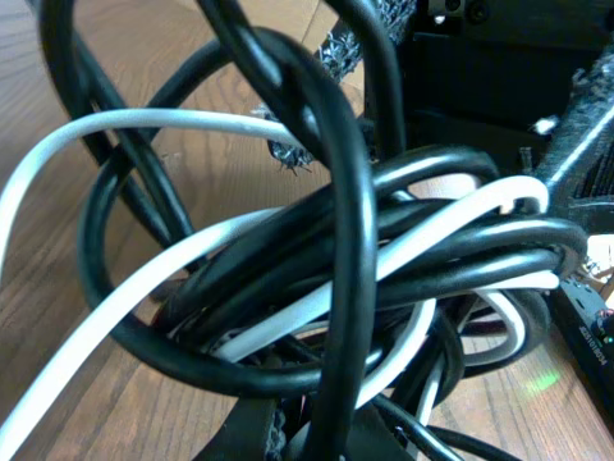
please estimate depth for the spot at pixel [293, 173]
A rough figure will do. 45 cm.
Judging from the image, how far is the spot at pixel [595, 421] from the spot at pixel [504, 168]? A rough figure will do. 33 cm.
For the spot at pixel [504, 168] and the spot at pixel [117, 439], whose distance to the camera is larger? The spot at pixel [117, 439].
The spot at pixel [612, 33] vs the spot at pixel [595, 421]: is the first one nearer the camera? Yep.
Does the spot at pixel [464, 259] sit beyond the 4.1 cm mark from the camera? Yep.
